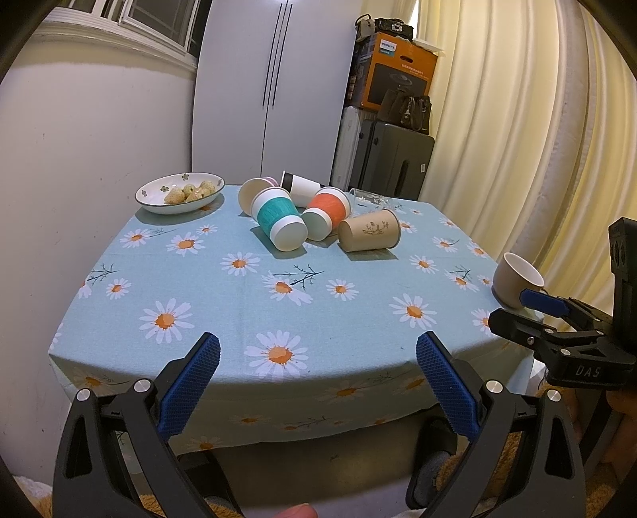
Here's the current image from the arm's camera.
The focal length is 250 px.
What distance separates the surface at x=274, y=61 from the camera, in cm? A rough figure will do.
114
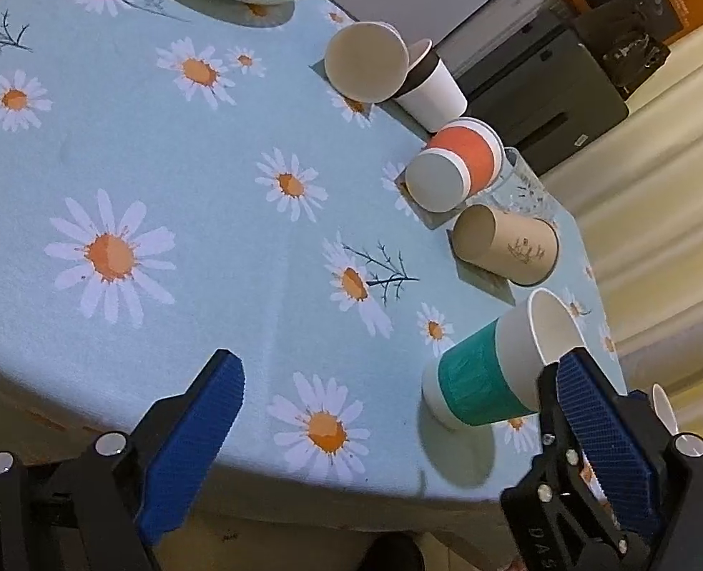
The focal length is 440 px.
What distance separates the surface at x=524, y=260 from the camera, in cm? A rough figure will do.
37
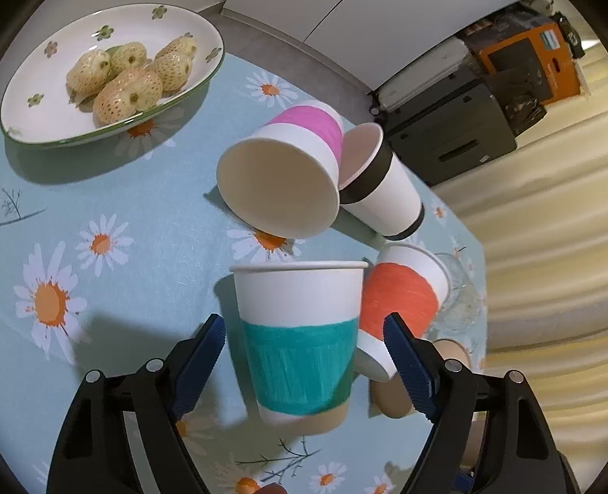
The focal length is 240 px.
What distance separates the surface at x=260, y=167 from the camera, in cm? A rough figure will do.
12
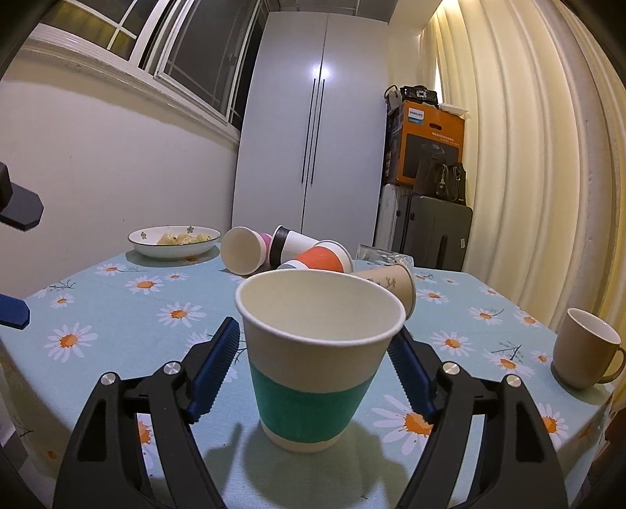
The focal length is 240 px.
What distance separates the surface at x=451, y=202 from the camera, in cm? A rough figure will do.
106
